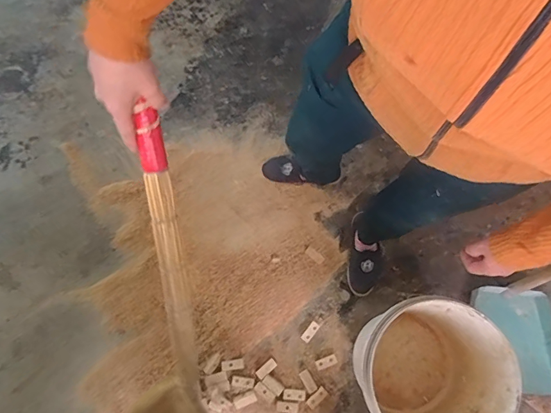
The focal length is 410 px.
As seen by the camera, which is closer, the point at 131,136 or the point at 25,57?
the point at 131,136

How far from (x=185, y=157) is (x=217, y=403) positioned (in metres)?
0.737

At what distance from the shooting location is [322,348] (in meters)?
1.185

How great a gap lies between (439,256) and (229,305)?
645 mm

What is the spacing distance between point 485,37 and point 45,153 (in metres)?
1.418

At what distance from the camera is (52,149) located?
53.53 inches

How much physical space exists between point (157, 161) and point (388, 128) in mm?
298

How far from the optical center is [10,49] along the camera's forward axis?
4.903 ft

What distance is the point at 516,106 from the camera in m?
0.235

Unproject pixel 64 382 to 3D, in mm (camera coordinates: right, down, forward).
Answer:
(-584, 490, 1189)

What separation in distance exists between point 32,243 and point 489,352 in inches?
51.94

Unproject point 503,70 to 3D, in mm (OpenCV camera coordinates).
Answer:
(126, -76, 223)

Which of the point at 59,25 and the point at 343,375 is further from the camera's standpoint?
the point at 59,25

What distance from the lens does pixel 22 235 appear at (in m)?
1.327

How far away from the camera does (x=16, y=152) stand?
137.8 centimetres

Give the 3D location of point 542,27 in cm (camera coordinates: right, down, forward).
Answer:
(12.8, -8.6, 19.2)

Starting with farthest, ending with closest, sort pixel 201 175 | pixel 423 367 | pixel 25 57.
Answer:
pixel 25 57 > pixel 201 175 > pixel 423 367

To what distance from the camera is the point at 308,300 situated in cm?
123.0

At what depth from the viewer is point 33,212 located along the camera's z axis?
134.5cm

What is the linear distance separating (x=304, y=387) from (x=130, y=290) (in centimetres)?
57.1

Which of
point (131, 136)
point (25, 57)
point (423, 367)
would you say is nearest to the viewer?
point (131, 136)

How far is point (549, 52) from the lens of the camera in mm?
199

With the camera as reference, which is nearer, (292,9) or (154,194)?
(154,194)
